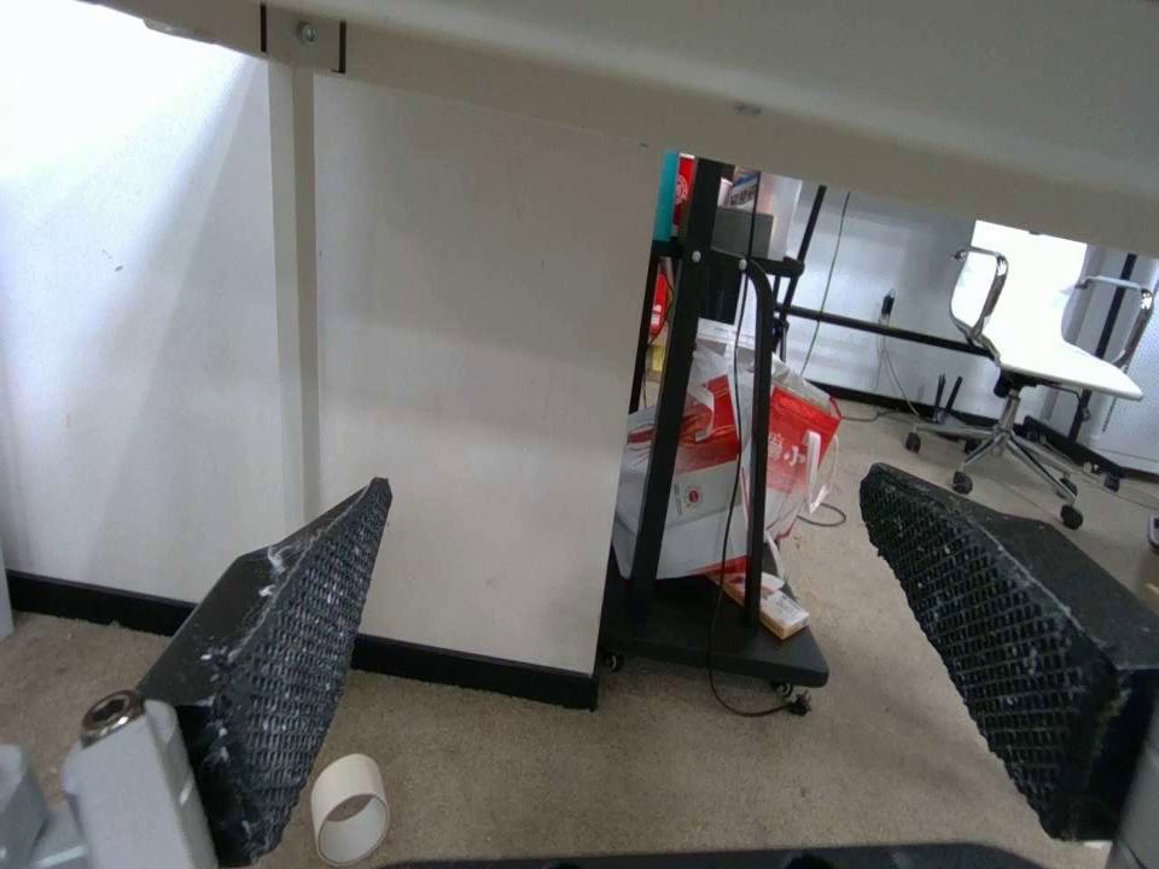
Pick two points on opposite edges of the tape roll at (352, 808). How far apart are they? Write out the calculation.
True size ~ 9.1 cm
Edges: (312, 815), (387, 803)
Size in pixels = sqrt((387 - 312)**2 + (815 - 803)**2) = 76 px
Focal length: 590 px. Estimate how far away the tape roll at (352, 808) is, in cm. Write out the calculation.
Depth = focal length * true size / size in pixels = 590 * 9.1 / 76 = 70.6 cm
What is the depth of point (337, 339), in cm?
80.7
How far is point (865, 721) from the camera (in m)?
1.054
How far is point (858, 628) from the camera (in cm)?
129.0
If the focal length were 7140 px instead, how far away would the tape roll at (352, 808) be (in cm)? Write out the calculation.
Depth = focal length * true size / size in pixels = 7140 * 9.1 / 76 = 854.9 cm
